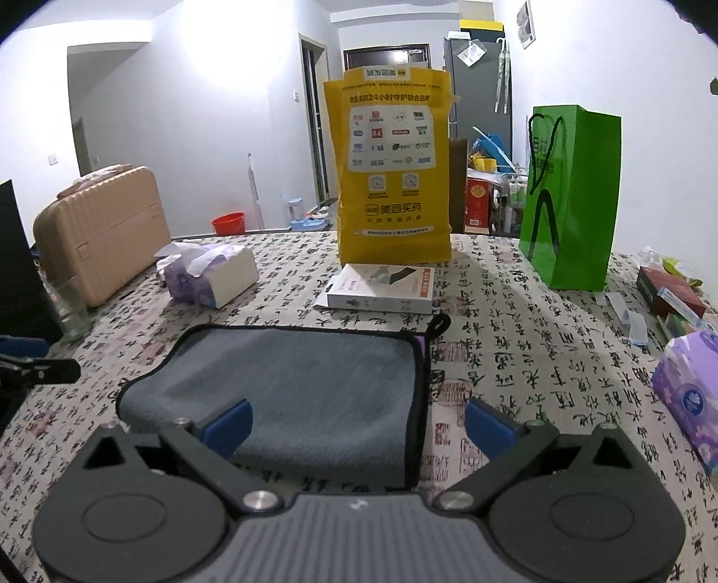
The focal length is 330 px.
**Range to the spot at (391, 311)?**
16.1 inches

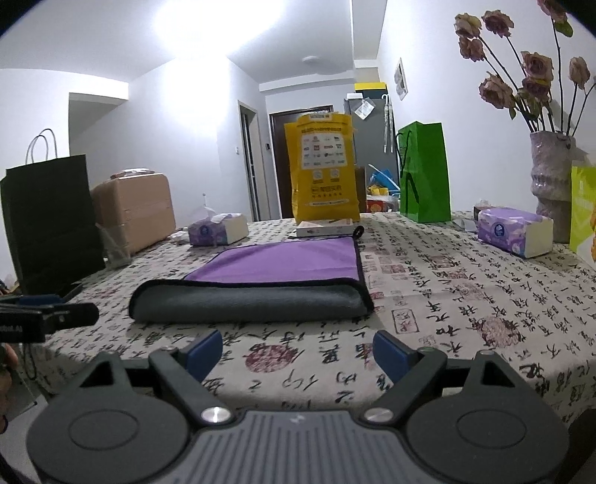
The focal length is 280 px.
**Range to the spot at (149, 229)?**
30.0 inches

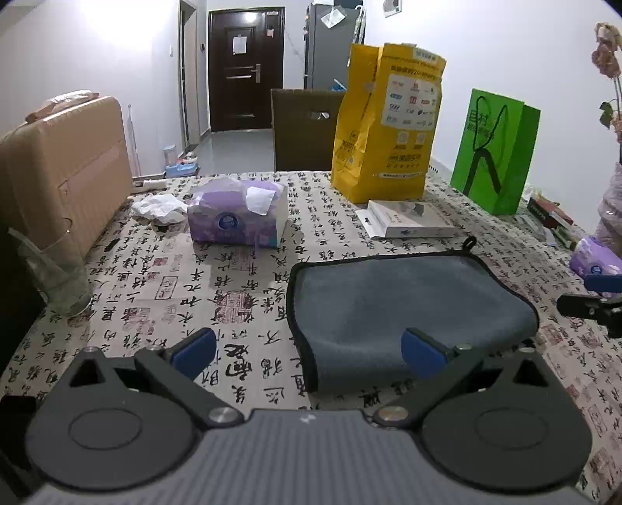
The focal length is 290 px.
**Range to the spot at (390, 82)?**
15.6 inches

